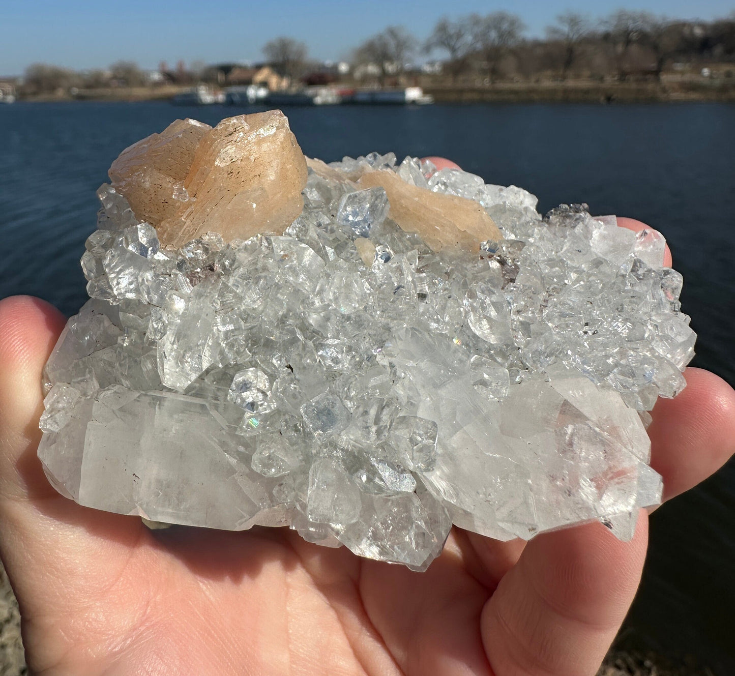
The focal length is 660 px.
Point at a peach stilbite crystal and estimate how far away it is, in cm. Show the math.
Position in the image: (215, 178)
Opposite edges: (114, 186), (305, 170)
Apparent span = √((305 − 114)² + (186 − 170)²) = 192 px
True span ≈ 3.3 cm
Distance from the camera = focal length × true span / apparent span = 660 × 3.3 / 192 = 11.3 cm
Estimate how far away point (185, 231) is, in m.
0.110
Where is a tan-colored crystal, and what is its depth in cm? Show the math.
Position in the image: (422, 209)
Opposite edges: (306, 159), (500, 239)
Apparent span = √((500 − 306)² + (239 − 159)²) = 210 px
True span ≈ 4.0 cm
Distance from the camera = focal length × true span / apparent span = 660 × 4.0 / 210 = 12.6 cm
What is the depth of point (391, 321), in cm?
10.8
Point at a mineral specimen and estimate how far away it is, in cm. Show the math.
Position in the image: (356, 350)
Opposite edges: (69, 323), (682, 381)
Apparent span = √((682 − 69)² + (381 − 323)²) = 616 px
True span ≈ 10.1 cm
Distance from the camera = focal length × true span / apparent span = 660 × 10.1 / 616 = 10.8 cm
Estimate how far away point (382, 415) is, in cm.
10.0
